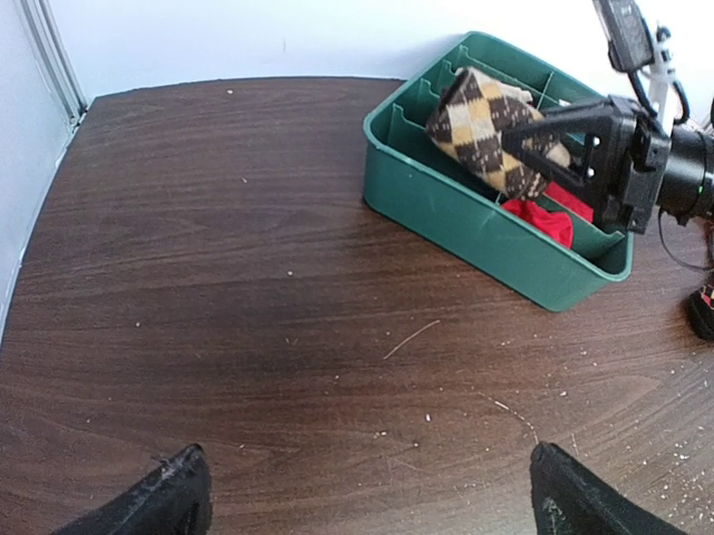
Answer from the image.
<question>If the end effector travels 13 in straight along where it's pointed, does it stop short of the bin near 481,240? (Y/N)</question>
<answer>N</answer>
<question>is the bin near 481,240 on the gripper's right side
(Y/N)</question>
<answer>Y</answer>
